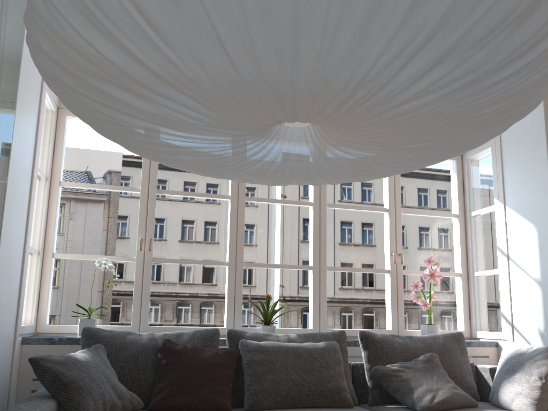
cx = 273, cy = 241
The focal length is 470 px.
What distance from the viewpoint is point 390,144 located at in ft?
4.47

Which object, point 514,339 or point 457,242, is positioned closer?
point 514,339

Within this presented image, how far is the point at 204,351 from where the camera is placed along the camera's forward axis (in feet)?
9.21

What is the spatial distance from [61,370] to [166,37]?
6.21 feet

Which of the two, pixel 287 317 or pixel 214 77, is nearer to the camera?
pixel 214 77

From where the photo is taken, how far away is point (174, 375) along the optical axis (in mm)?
2639

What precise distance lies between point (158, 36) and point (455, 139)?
34.5 inches

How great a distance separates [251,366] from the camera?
278 cm

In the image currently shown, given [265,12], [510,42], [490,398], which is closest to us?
[265,12]

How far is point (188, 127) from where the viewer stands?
4.16 ft

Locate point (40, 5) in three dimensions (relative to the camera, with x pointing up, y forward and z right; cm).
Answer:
(50, 100, -49)

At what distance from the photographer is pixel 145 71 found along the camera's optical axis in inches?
41.6

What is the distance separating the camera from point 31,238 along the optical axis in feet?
86.9

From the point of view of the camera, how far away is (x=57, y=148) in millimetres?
3477

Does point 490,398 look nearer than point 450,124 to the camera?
No

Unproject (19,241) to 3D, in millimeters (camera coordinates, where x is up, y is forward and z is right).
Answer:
(-3, 2765, -1487)

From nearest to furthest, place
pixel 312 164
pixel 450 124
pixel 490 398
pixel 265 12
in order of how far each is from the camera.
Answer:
pixel 265 12, pixel 450 124, pixel 312 164, pixel 490 398

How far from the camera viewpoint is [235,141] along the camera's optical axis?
4.53ft

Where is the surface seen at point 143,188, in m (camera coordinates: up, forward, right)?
(0.40, 3.59, -0.99)

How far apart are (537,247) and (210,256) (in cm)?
5595

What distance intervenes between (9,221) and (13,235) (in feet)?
0.36

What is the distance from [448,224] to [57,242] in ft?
150

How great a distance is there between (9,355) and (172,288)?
56.7 meters
